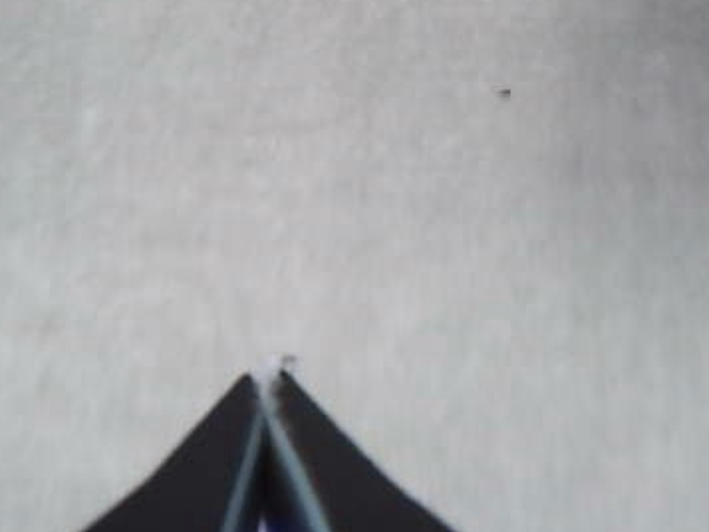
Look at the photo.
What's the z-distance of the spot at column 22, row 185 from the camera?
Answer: Around 393 millimetres.
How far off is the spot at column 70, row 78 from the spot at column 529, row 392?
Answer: About 246 millimetres apart.
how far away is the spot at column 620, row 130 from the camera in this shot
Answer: The spot at column 620, row 130 sits about 399 millimetres away.
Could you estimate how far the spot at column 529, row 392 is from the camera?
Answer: Estimated at 388 millimetres.
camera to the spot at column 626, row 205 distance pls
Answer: 396 millimetres or so.
